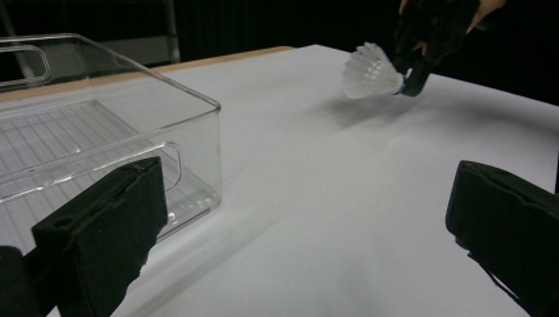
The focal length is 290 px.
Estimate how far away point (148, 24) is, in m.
1.613
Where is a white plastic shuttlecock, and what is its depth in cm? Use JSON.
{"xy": [371, 75], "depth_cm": 33.2}
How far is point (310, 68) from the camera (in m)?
0.547
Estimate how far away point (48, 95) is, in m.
0.328
